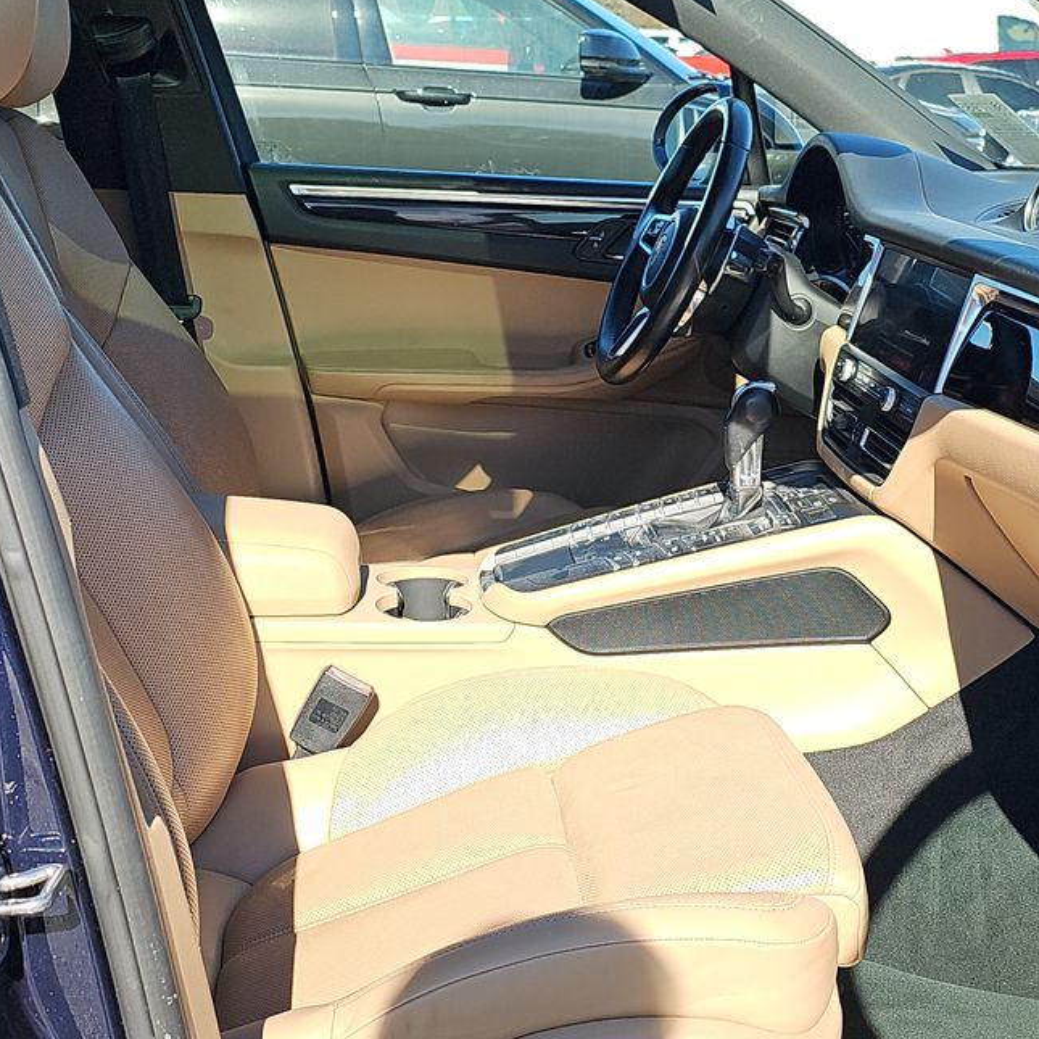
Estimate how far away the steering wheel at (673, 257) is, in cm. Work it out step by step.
Endpoints: (743, 100), (614, 385)
True size ≈ 37.0 cm
Size in the image = √((743 - 614)² + (385 - 100)²) = 313 px
Focal length ≈ 1710 px
Distance = focal length × true size / size in the image = 1710 × 37.0 / 313 = 202.1 cm
